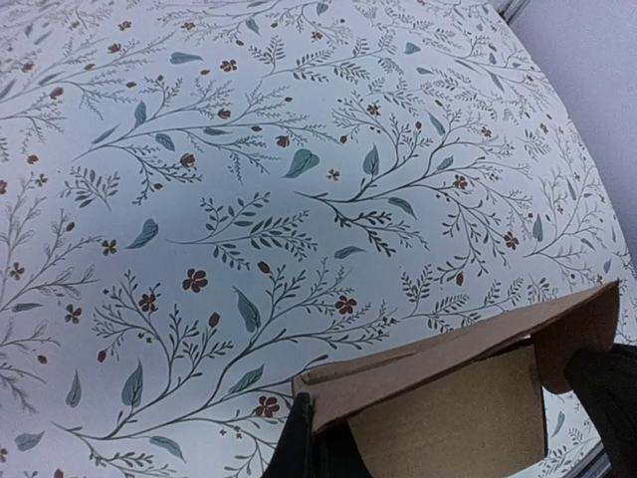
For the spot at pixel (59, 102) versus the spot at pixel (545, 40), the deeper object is the spot at pixel (545, 40).
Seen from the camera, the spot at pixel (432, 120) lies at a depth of 316 millimetres.
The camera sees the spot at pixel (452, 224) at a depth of 278 millimetres.
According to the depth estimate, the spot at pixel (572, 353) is 100 millimetres from the camera.
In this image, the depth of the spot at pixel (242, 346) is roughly 210 millimetres.
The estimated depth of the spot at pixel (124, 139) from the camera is 239 millimetres.
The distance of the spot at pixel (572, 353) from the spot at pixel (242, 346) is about 186 millimetres.
